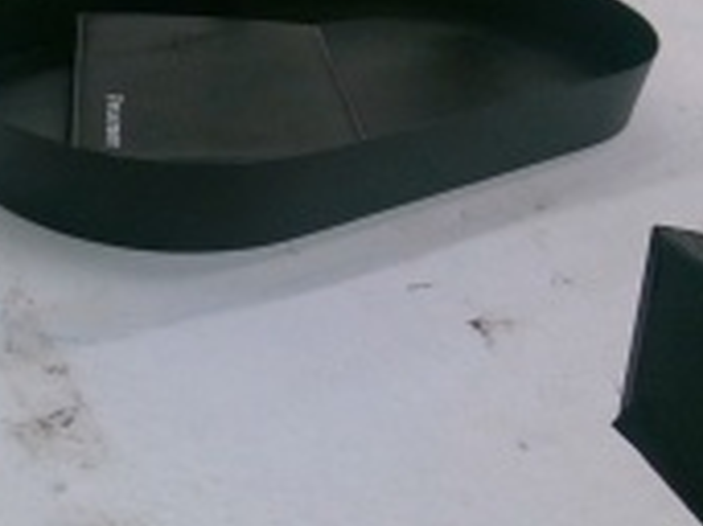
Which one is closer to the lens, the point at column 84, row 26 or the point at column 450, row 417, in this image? the point at column 450, row 417
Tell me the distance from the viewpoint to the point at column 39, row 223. ~10.0in
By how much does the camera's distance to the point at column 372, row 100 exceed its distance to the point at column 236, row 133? ~2.7in
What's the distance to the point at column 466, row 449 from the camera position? ~8.5in
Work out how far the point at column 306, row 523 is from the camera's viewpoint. ~7.4in
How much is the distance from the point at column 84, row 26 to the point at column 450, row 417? ~8.3in
